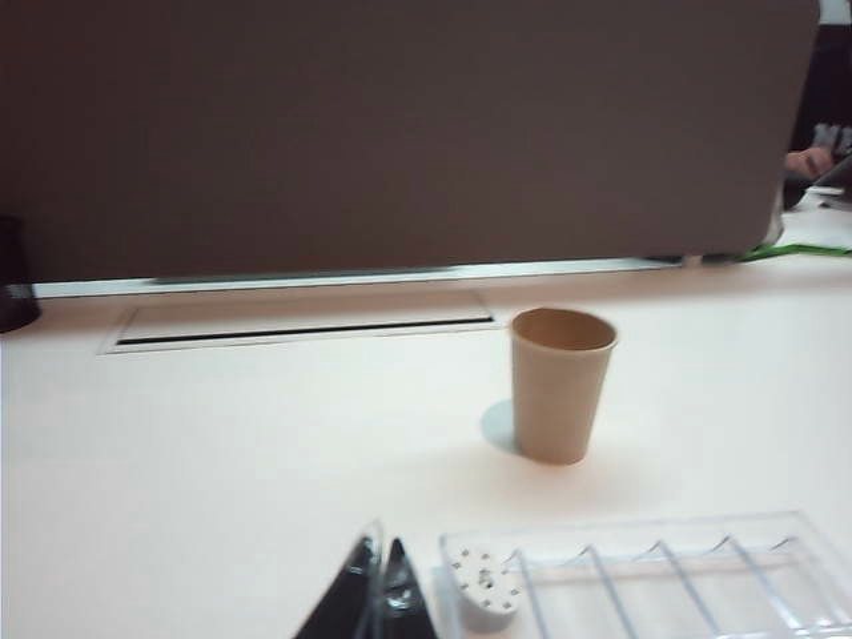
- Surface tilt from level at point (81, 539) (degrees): 0
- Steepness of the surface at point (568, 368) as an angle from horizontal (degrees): 79
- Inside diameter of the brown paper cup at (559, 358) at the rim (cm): 7.1
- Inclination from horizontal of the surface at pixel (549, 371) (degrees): 80
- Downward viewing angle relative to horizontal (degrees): 23
